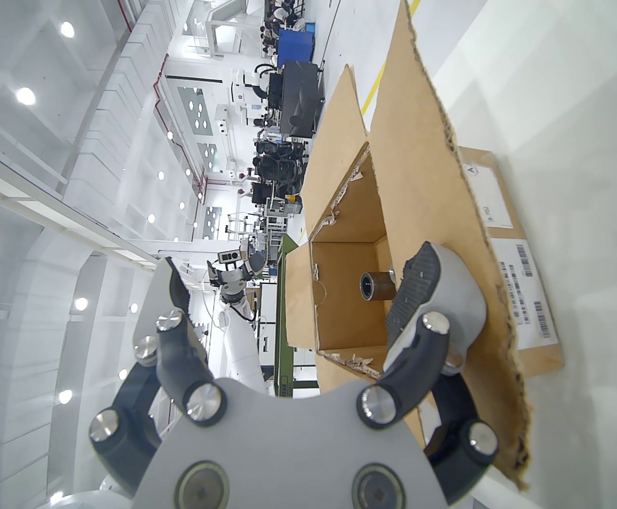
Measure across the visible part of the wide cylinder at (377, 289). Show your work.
Actual size ≈ 5.3 cm
Edges: (377, 272), (378, 300)
Size in the image = √((378 - 377)² + (300 - 272)²) = 28 px
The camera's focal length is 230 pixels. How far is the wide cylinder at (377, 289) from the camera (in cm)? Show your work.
Distance from the camera = focal length · actual size / size in the image = 230 · 5.3 / 28 = 43.5 cm
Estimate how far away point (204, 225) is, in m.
7.44
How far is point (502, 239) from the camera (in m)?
0.21
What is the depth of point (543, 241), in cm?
20.2
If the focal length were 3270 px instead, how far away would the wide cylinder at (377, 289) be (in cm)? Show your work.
Distance from the camera = focal length · actual size / size in the image = 3270 · 5.3 / 28 = 619.0 cm
